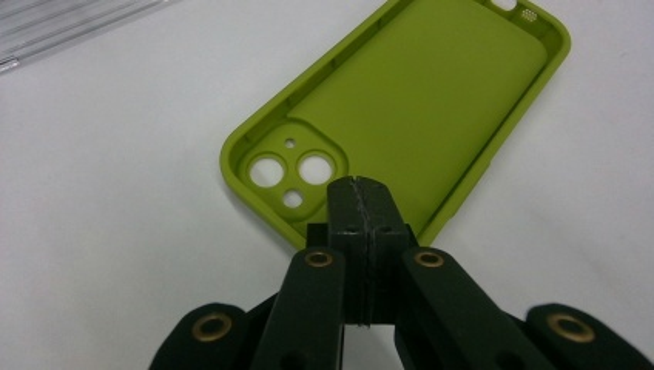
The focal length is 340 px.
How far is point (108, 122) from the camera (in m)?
0.128
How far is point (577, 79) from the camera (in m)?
0.154
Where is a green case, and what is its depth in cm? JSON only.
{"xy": [400, 111], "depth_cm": 13.6}
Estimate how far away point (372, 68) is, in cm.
14.3
